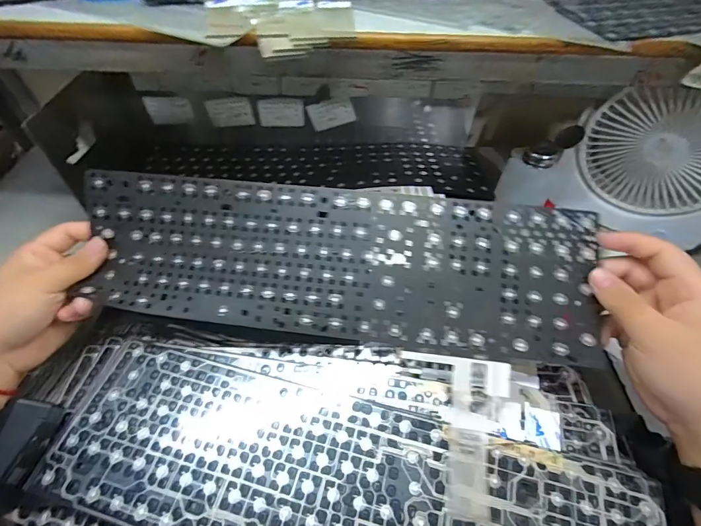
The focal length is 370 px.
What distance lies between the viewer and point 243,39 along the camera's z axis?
27.4cm

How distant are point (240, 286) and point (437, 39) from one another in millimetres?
252

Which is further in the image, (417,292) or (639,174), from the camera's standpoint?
(639,174)

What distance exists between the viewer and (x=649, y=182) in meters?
0.452

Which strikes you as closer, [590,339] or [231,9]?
[590,339]

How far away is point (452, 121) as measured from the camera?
20.69 inches

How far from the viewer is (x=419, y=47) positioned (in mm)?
293

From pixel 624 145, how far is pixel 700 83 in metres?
0.152

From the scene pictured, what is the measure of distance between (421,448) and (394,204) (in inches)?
7.46

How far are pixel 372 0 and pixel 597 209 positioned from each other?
39.1cm

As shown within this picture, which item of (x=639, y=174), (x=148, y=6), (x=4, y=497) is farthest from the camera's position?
(x=639, y=174)

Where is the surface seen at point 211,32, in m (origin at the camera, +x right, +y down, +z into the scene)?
(-0.103, -0.171, 0.275)

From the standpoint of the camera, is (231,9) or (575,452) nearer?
(575,452)

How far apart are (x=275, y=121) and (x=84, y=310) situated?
343 millimetres

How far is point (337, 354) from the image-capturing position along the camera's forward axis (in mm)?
323

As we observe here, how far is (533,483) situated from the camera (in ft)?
0.857

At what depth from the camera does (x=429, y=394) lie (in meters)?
0.299

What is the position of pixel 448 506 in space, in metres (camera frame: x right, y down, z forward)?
(0.068, 0.168, 0.256)

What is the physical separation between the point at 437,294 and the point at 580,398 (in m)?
0.142

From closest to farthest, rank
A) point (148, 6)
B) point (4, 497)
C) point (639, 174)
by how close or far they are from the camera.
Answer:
point (4, 497) < point (148, 6) < point (639, 174)

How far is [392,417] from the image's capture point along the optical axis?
0.289 metres

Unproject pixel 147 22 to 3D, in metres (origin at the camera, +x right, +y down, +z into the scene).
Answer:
(-0.157, -0.185, 0.285)

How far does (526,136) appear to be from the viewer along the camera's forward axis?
630 mm
